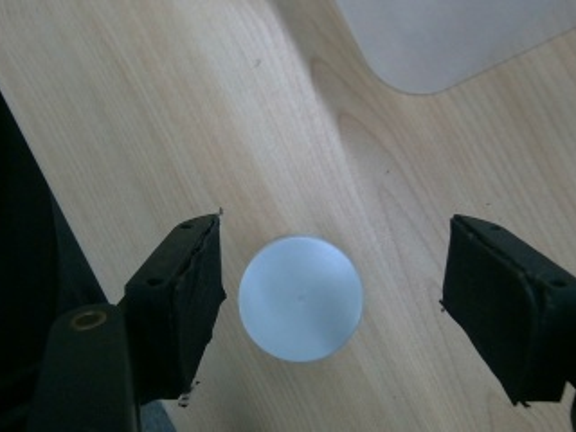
the surface at column 191, row 189 to the round cap at column 301, row 297 straight line (cm): 8
farther target (the surface at column 353, row 236, the round cap at column 301, row 297): surface at column 353, row 236
the surface at column 353, row 236 ↔ the surface at column 2, row 373 distance (cm): 23
